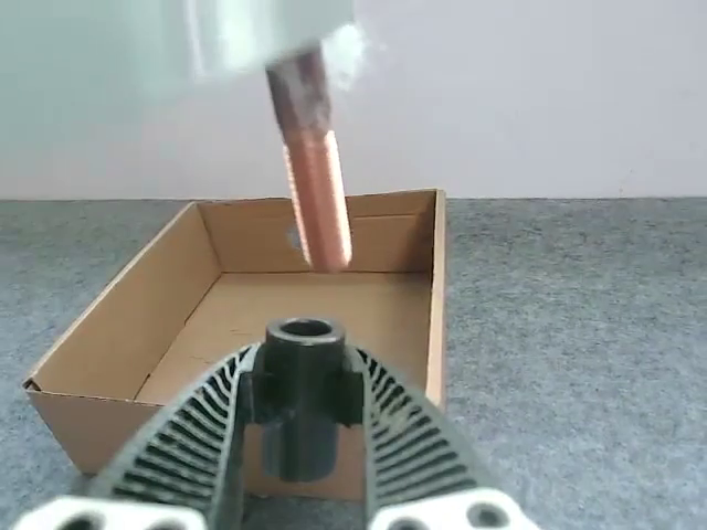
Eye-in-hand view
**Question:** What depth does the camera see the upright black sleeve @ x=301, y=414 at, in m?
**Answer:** The depth of the upright black sleeve @ x=301, y=414 is 0.109 meters.

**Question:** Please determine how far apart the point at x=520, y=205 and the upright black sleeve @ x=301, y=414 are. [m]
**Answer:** Going straight from the point at x=520, y=205 to the upright black sleeve @ x=301, y=414 covers 0.368 meters.

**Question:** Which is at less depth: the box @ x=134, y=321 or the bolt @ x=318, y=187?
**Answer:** The nearer to the camera, of the box @ x=134, y=321 and the bolt @ x=318, y=187, is the bolt.

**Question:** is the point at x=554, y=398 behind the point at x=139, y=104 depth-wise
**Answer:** No

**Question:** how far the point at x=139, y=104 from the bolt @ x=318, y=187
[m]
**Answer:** A string stretched from the point at x=139, y=104 to the bolt @ x=318, y=187 would measure 0.455 meters.

